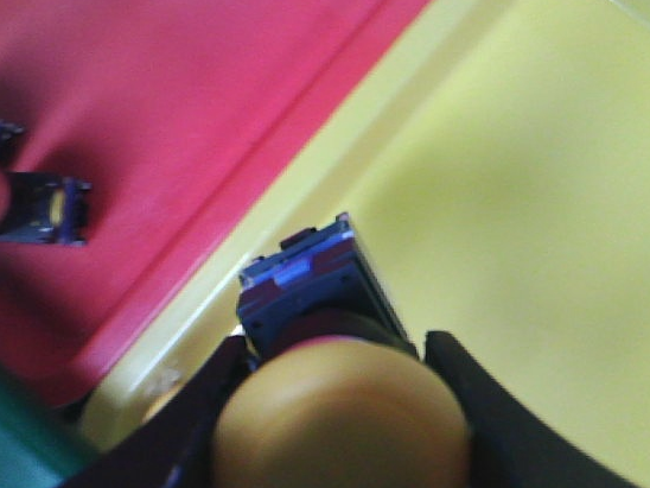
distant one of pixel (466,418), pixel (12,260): pixel (12,260)
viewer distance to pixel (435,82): 260 mm
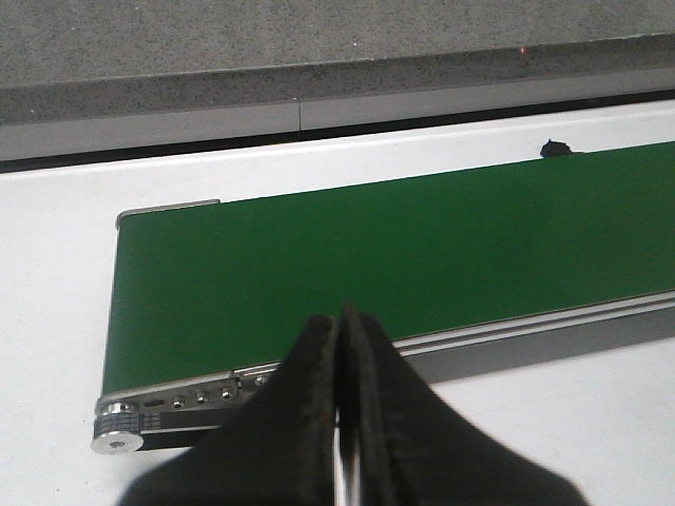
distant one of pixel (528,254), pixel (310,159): pixel (310,159)
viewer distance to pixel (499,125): 601 mm
